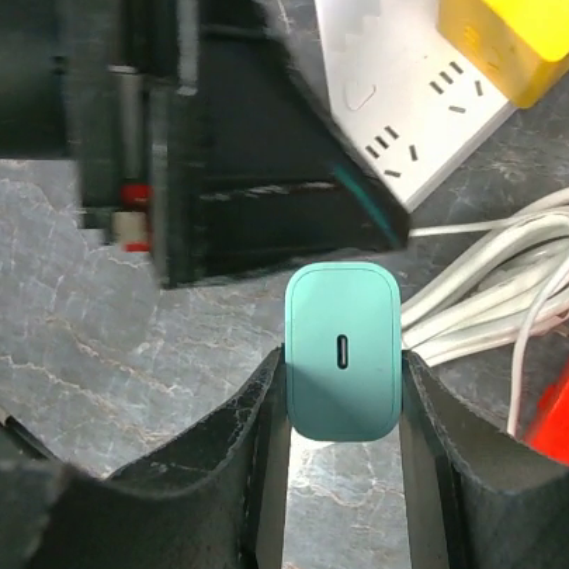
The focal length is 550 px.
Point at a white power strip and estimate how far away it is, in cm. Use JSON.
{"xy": [410, 103], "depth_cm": 25.8}
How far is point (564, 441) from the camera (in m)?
0.196
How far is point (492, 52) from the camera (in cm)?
22.4
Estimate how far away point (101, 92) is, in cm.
12.9
